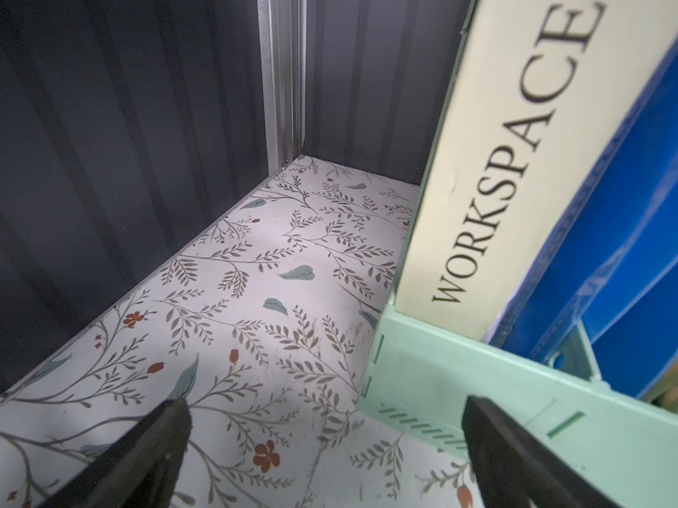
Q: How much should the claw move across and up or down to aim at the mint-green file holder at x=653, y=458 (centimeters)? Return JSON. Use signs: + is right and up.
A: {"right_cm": 11.3, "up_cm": -1.7}
